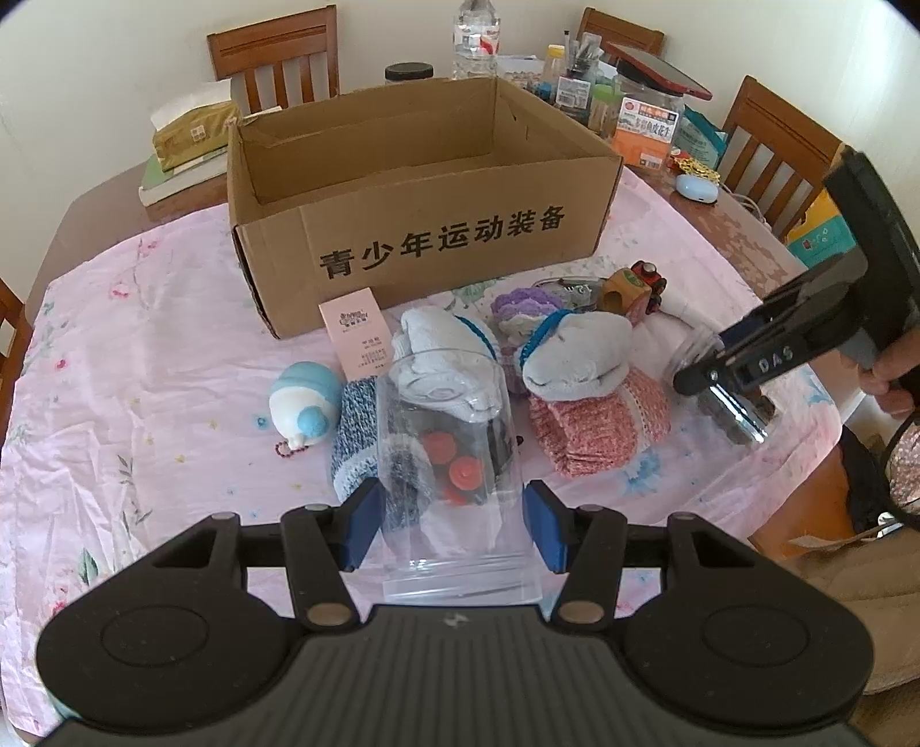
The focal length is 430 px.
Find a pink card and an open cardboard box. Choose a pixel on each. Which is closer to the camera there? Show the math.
Pink card: at (357, 333), depth ≈ 27.1 cm
Open cardboard box: at (414, 190), depth ≈ 24.5 cm
Depths: 24.5 < 27.1
Closer to the camera: open cardboard box
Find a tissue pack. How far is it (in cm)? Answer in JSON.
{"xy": [190, 130], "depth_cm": 41.4}
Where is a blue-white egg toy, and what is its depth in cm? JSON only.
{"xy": [304, 411], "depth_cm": 22.8}
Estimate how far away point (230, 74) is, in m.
0.87
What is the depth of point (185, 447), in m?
0.25
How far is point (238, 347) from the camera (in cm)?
29.8
